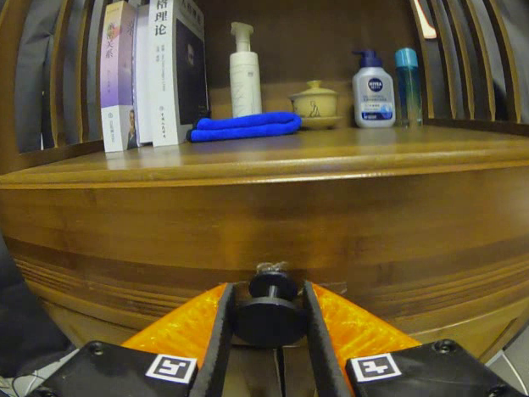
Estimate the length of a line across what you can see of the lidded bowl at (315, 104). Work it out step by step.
Actual size: about 6.7 cm
Opposite edges: (292, 107), (337, 102)
Size in the image = sqrt((337 - 292)^2 + (107 - 102)^2) = 45 px
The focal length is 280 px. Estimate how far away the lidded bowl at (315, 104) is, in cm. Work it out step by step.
Depth = focal length * actual size / size in the image = 280 * 6.7 / 45 = 41.7 cm
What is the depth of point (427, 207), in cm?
13.2
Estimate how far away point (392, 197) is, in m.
0.132
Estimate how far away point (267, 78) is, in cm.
46.8
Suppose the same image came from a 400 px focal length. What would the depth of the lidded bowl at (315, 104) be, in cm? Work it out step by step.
Depth = focal length * actual size / size in the image = 400 * 6.7 / 45 = 59.6 cm
